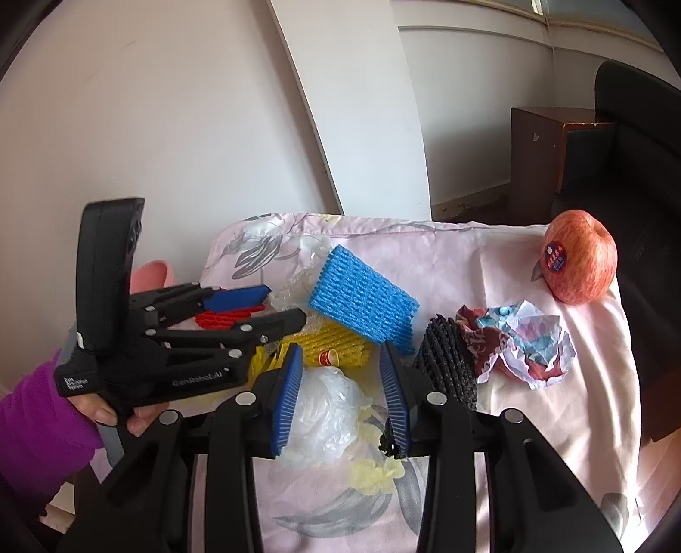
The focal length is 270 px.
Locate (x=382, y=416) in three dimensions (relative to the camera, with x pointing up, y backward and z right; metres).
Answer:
(-0.101, -0.170, 0.030)

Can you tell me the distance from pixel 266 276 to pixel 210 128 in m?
0.550

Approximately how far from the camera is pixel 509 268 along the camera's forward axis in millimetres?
219

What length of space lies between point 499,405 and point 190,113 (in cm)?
83.7

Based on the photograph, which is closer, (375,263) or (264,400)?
(264,400)

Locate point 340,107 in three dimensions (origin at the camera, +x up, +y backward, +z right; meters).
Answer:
(0.406, -0.544, -0.001)

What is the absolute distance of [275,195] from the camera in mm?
762

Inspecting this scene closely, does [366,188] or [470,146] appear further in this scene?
[470,146]

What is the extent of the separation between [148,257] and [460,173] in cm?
129.3

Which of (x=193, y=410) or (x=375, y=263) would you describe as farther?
(x=375, y=263)

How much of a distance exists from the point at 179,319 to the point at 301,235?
0.197 meters

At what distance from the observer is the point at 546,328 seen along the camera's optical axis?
0.152 meters

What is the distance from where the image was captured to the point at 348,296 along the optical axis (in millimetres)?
185

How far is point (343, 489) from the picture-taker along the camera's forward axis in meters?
0.135

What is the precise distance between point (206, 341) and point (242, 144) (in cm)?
67.6

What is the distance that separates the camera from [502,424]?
0.062 metres

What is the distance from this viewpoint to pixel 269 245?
355 millimetres

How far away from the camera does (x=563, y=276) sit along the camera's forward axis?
0.160 metres

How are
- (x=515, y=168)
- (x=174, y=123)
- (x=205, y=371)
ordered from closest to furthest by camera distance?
(x=205, y=371) → (x=174, y=123) → (x=515, y=168)

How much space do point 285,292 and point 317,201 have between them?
0.659 m

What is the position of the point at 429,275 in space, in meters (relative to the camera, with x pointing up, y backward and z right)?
(0.001, -0.251, 0.088)

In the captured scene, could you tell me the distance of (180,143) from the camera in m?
0.572

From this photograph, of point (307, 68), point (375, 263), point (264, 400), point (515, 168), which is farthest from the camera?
point (515, 168)
